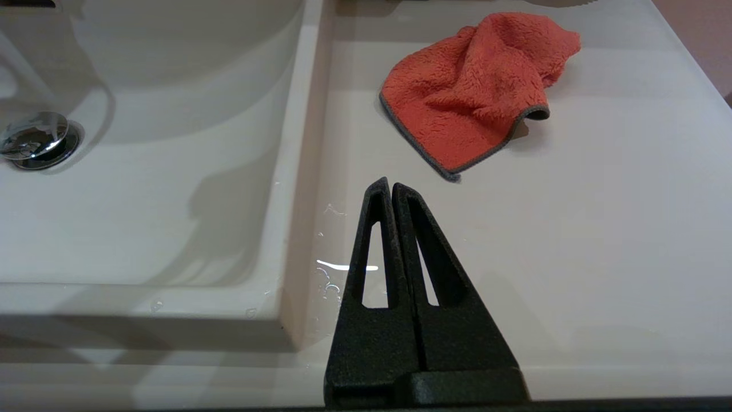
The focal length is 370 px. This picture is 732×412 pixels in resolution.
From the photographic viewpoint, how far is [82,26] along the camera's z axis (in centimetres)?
38.8

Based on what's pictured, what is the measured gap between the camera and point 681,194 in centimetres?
28.3

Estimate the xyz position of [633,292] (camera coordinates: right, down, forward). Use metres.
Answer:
(0.179, 0.057, 0.244)

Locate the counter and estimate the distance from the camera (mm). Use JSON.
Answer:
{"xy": [601, 229], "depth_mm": 269}

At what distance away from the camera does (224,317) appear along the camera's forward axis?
0.178 meters

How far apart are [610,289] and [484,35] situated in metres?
0.222

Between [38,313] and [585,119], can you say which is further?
[585,119]

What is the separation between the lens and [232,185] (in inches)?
12.33

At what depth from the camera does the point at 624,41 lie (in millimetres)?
380

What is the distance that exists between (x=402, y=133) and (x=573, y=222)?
15.2cm

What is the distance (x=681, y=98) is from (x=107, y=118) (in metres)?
0.575

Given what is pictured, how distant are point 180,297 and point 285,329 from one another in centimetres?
5.4

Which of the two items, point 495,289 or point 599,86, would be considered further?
point 599,86

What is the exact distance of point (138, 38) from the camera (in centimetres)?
39.1

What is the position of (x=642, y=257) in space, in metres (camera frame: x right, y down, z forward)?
(0.195, 0.035, 0.257)

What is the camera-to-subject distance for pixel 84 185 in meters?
0.341

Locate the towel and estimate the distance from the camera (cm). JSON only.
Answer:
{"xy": [478, 86], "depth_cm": 30.5}

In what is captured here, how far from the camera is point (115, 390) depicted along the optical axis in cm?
21.8
